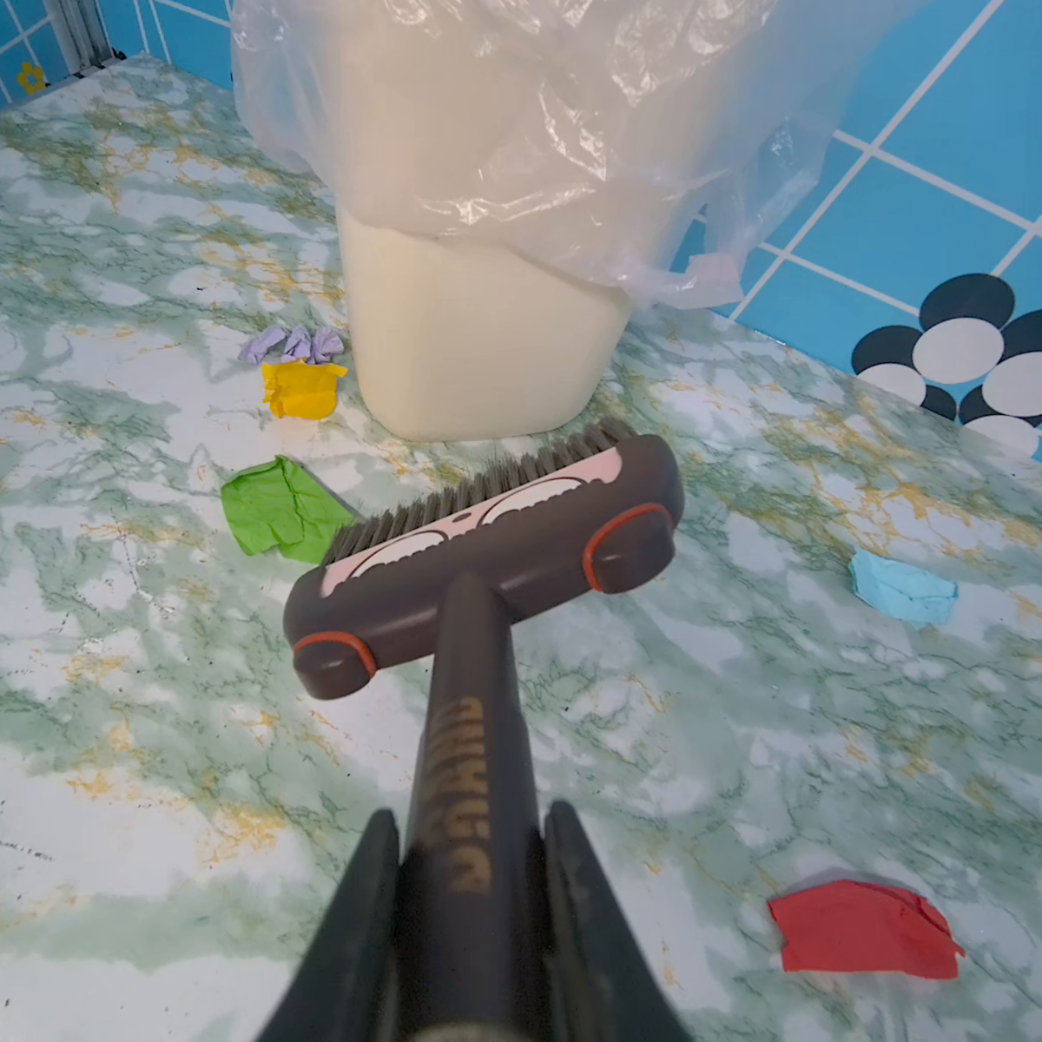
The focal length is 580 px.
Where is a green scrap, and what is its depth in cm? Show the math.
Location: (284, 511)
Endpoints: (246, 552), (311, 477)
Size in pixels = √((311 − 246)² + (552 − 477)²) = 99 px
Real size ≈ 6.2 cm
Depth = focal length × real size ÷ size in pixels = 580 × 6.2 ÷ 99 = 36.3 cm
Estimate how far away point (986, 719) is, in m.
0.36
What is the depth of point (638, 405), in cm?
47.3
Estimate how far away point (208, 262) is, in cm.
50.4
